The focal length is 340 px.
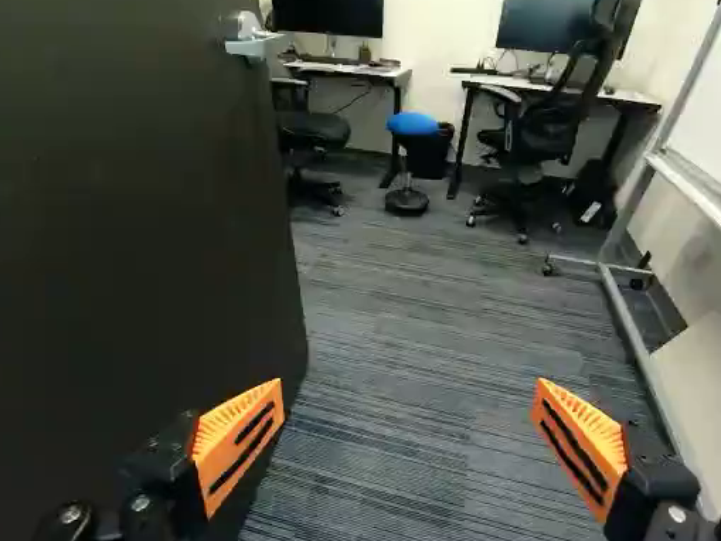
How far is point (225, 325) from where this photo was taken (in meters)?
0.696

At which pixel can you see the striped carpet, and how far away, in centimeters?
(414, 381), 122.6 centimeters

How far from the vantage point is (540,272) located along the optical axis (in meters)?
1.832

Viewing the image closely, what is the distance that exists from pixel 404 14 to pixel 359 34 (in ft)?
1.259

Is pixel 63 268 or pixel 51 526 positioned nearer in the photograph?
pixel 51 526

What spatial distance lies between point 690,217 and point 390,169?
2.084m

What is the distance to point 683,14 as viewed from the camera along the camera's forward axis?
1999 mm

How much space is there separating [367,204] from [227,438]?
2463 mm

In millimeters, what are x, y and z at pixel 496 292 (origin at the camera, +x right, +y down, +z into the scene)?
(703, 111, 1679)

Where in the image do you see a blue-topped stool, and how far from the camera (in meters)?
[414,123], 2.108 meters

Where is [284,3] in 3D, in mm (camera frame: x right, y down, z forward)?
(-527, -1885, 2689)

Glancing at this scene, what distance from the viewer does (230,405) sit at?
0.150m

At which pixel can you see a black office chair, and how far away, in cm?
[557,118], 182.6 cm

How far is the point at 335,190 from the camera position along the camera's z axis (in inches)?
105.48

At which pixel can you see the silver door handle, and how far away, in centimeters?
(255, 41), 62.1 centimeters

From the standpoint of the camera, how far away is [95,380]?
1.371 feet

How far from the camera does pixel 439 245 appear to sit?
2075 mm

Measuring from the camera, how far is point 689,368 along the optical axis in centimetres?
103.4

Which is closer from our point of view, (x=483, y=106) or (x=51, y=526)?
(x=51, y=526)

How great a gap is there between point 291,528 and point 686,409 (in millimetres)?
1316

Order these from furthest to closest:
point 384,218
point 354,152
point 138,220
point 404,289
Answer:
1. point 354,152
2. point 384,218
3. point 404,289
4. point 138,220
